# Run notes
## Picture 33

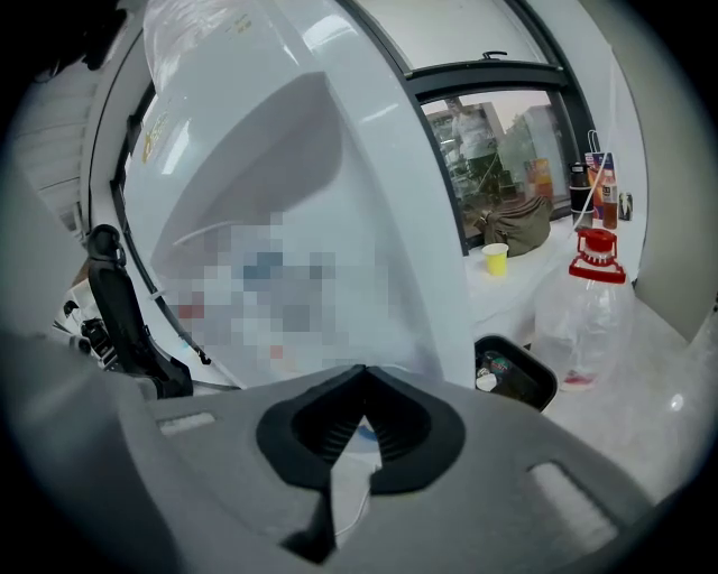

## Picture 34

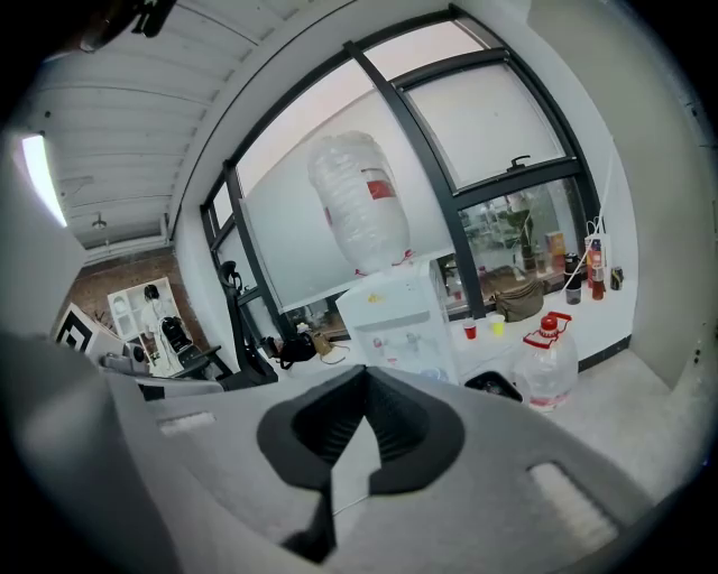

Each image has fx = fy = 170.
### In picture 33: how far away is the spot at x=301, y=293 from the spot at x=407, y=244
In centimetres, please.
As the crow flies, the spot at x=407, y=244 to the spot at x=301, y=293 is 9.6 cm.

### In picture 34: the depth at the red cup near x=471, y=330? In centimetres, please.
The red cup near x=471, y=330 has a depth from the camera of 73.3 cm.

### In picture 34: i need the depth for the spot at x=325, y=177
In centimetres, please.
The z-distance from the camera to the spot at x=325, y=177 is 47.0 cm.

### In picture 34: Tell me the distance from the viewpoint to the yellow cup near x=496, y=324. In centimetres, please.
The image puts the yellow cup near x=496, y=324 at a depth of 67.2 cm.

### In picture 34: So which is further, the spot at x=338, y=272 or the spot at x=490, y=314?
Between the spot at x=338, y=272 and the spot at x=490, y=314, the object deeper in the scene is the spot at x=338, y=272.

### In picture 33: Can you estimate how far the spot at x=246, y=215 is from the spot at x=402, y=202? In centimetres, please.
The spot at x=402, y=202 and the spot at x=246, y=215 are 10.6 cm apart.

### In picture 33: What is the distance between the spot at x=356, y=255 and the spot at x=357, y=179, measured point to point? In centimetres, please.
The spot at x=356, y=255 and the spot at x=357, y=179 are 4.6 cm apart.

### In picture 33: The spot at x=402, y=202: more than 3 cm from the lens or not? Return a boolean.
true

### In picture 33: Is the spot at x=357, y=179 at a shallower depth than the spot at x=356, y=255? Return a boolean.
true

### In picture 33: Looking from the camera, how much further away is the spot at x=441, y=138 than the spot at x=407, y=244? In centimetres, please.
The depth gap between the spot at x=407, y=244 and the farther spot at x=441, y=138 is 40.6 cm.

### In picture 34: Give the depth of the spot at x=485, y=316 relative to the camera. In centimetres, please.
Seen from the camera, the spot at x=485, y=316 lies at a depth of 83.9 cm.

